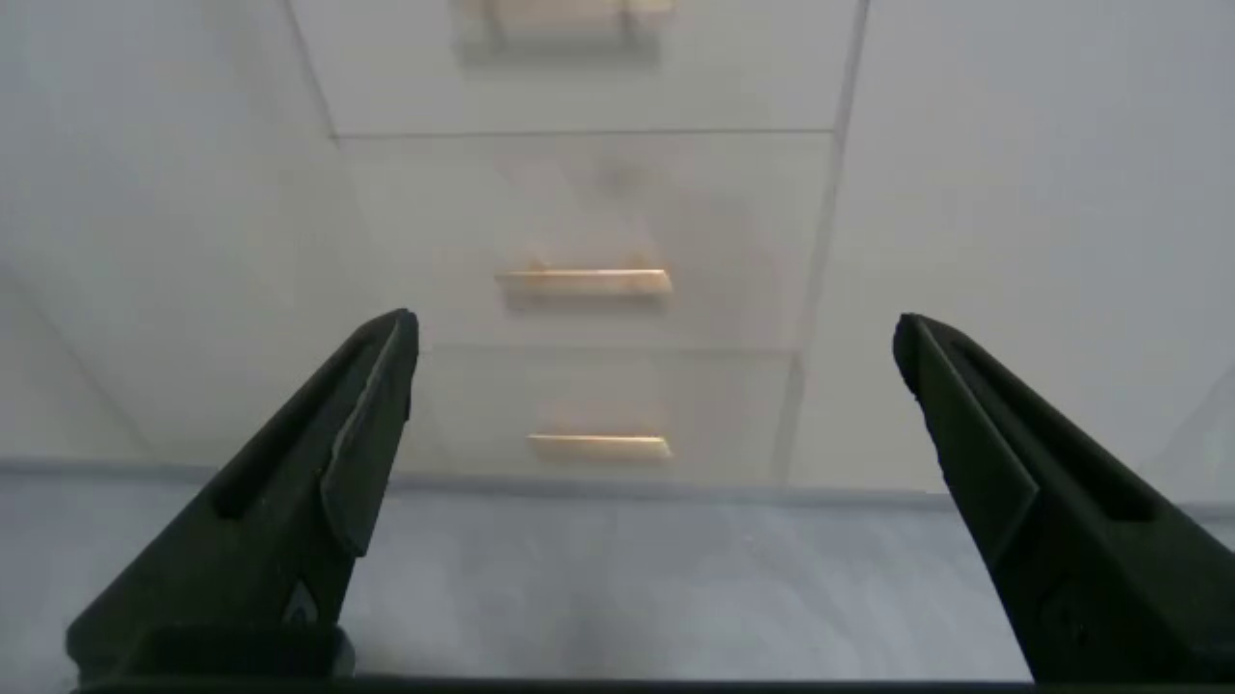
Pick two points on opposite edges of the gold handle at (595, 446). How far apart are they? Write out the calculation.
True size ≈ 15.5 cm
Endpoints: (531, 445), (668, 448)
Size in pixels = √((668 - 531)² + (448 - 445)²) = 137 px
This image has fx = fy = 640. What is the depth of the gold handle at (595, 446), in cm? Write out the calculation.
Distance = focal length · true size / size in pixels = 640 · 15.5 / 137 = 72.4 cm
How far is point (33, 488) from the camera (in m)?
0.94
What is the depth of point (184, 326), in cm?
66.3
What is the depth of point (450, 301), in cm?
59.1
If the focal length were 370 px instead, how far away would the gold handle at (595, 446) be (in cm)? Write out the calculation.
Distance = focal length · true size / size in pixels = 370 · 15.5 / 137 = 41.9 cm
